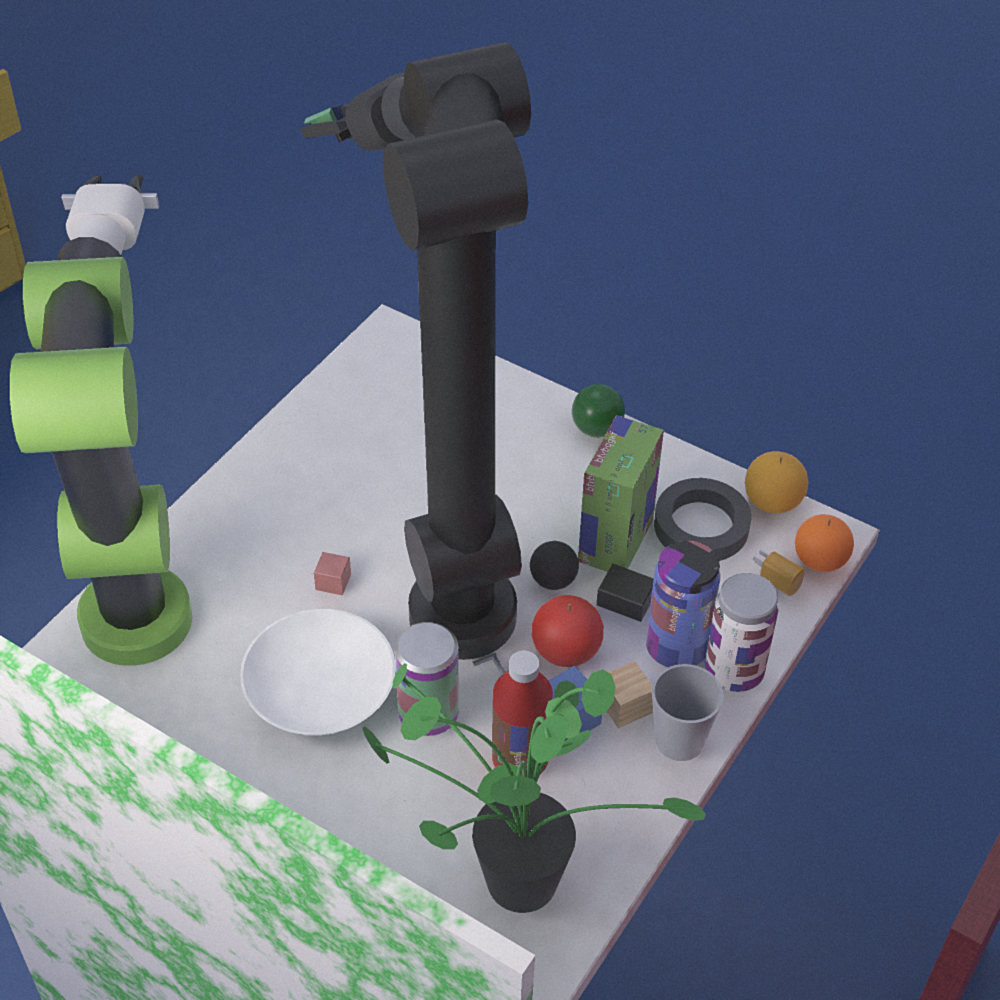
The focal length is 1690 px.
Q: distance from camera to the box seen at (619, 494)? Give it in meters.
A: around 1.86 meters
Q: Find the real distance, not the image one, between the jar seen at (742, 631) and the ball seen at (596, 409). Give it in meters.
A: around 0.41 meters
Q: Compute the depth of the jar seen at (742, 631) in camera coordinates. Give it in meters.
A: around 1.77 meters
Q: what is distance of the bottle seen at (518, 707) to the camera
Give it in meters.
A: around 1.69 meters
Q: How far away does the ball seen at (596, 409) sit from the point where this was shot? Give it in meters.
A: around 2.06 meters
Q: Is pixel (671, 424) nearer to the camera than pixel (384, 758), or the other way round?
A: pixel (384, 758)
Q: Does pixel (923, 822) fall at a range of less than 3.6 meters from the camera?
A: yes
